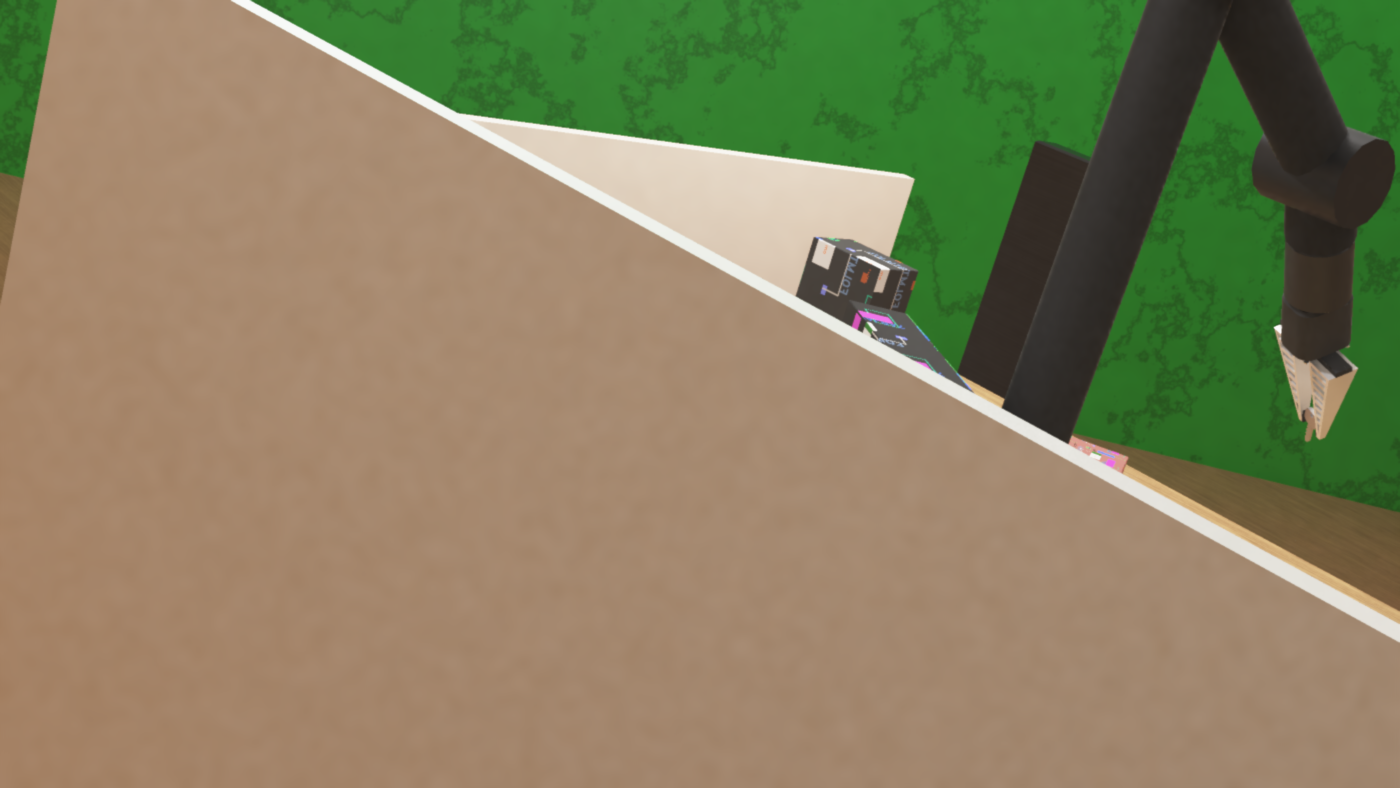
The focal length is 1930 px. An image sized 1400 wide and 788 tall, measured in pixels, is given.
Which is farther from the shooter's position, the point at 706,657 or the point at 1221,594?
the point at 706,657

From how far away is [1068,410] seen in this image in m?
1.54

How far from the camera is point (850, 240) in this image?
2126 millimetres

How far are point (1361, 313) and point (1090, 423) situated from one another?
0.78 meters

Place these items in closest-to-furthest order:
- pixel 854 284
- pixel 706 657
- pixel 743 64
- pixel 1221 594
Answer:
pixel 1221 594 < pixel 706 657 < pixel 854 284 < pixel 743 64

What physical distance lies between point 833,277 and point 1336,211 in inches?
24.19

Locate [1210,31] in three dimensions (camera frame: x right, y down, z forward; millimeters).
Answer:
(386, -274, 1458)

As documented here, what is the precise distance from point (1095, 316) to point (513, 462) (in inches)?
23.47

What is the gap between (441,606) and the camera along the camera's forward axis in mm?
1152

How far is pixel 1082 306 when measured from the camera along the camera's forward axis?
1513mm

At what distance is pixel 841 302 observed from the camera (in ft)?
6.77

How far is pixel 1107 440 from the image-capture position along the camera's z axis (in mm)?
5172

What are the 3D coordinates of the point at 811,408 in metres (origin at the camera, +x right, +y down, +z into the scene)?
(0.054, 0.007, 0.931)

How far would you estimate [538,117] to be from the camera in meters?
4.72

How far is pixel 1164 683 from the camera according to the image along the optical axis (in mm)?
784

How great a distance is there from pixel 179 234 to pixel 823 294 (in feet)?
2.80

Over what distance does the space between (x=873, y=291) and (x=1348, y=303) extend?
0.51 m

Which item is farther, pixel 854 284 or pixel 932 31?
pixel 932 31

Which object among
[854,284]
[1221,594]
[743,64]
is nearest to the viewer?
[1221,594]

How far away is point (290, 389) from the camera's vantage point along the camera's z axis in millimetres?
1280

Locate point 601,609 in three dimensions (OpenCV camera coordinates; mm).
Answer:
(-53, 117, 1044)

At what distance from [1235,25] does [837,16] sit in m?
3.30

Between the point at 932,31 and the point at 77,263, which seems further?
the point at 932,31
